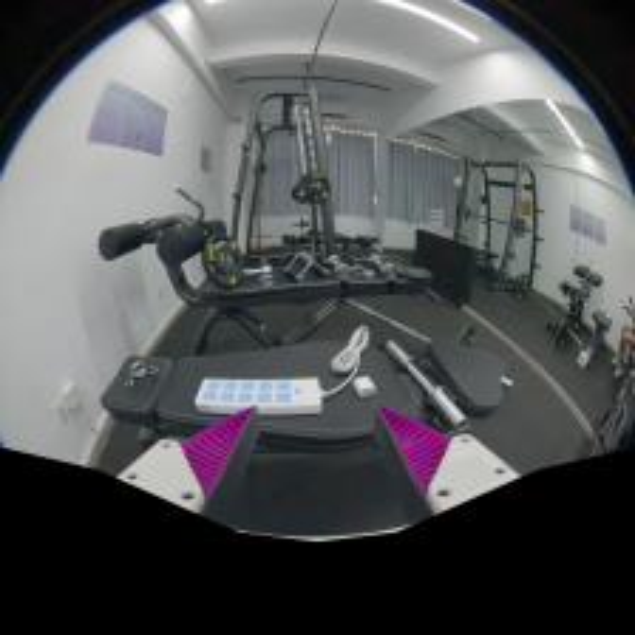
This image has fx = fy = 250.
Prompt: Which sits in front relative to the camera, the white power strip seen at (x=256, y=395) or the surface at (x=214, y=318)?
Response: white power strip seen at (x=256, y=395)

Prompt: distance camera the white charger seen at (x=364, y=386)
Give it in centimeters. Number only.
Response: 57.8

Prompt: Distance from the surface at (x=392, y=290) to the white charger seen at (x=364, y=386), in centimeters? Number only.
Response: 73.7

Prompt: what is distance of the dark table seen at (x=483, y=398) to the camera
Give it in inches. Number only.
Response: 22.3

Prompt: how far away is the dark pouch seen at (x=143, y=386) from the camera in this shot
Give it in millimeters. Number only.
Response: 560

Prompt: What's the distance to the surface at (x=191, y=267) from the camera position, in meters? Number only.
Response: 2.426

